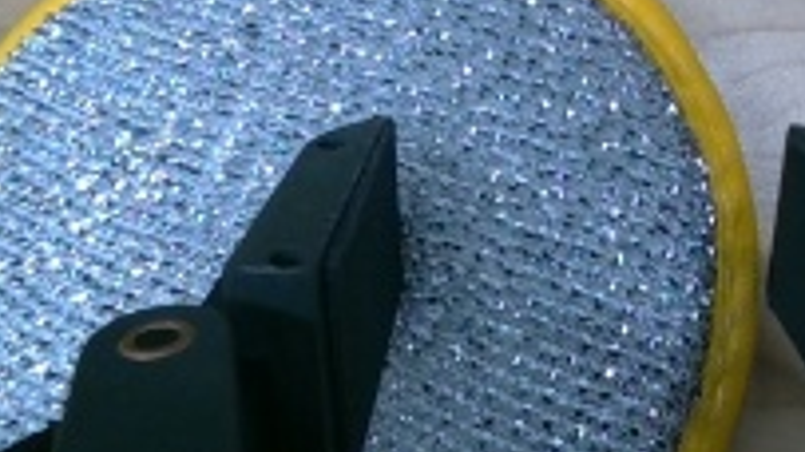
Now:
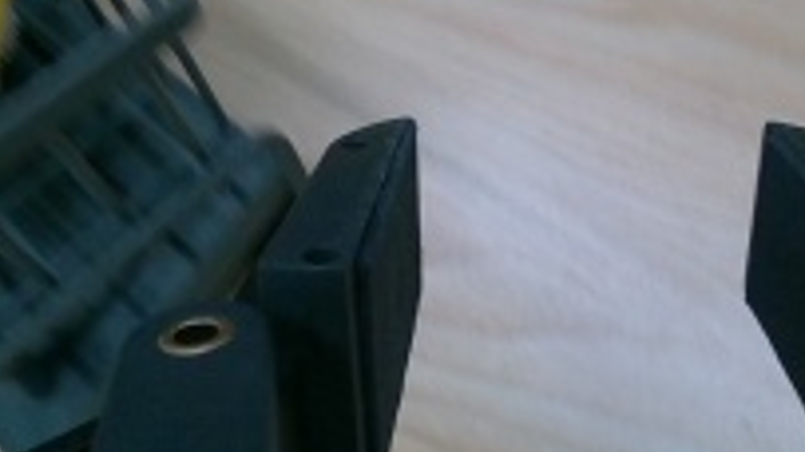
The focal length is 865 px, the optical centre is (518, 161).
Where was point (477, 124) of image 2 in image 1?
out of view
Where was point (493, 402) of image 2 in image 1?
hidden
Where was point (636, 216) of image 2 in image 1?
out of view
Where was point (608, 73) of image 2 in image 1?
out of view
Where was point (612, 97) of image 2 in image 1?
out of view
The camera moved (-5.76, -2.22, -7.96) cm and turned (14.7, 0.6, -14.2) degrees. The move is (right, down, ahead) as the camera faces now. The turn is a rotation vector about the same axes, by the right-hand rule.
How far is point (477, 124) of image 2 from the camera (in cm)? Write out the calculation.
Same point in image 1: out of view, so can't triangulate
Depth ≈ 26.4 cm
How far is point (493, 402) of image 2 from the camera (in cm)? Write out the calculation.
Same point in image 1: hidden, so can't triangulate
Depth ≈ 21.6 cm
